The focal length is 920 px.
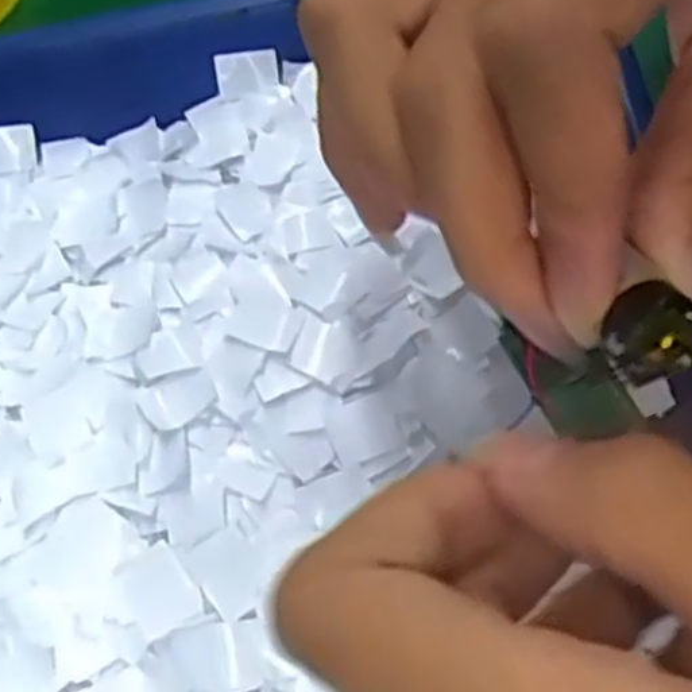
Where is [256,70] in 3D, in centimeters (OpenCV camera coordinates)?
(-3.0, -9.2, 30.2)

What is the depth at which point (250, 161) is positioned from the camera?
29.3cm

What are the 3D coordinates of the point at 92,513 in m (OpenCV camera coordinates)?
(-0.064, 0.042, 0.244)

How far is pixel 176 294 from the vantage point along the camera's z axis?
0.263 metres

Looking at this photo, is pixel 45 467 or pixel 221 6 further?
pixel 221 6

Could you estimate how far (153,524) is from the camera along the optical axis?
0.799 ft

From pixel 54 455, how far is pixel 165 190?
88 mm

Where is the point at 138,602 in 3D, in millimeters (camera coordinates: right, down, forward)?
(-51, 62, 237)

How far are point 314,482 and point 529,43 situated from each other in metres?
0.146

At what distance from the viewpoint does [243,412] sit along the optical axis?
0.246 metres

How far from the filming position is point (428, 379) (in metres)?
0.248

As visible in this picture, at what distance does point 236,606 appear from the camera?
235 millimetres

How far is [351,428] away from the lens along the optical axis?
0.244m

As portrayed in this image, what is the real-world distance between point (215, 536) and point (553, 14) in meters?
0.161

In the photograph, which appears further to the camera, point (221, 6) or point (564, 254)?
point (221, 6)

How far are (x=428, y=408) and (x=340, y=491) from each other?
3.1 cm

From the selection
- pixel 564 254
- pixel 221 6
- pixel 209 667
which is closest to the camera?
pixel 564 254

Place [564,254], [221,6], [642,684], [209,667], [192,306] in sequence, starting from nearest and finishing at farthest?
[642,684] < [564,254] < [209,667] < [192,306] < [221,6]

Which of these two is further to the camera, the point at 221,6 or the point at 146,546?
the point at 221,6

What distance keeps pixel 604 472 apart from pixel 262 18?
215mm

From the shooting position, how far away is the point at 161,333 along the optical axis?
10.11 inches

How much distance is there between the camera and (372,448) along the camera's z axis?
243 mm

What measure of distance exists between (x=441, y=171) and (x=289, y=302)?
4.65 inches
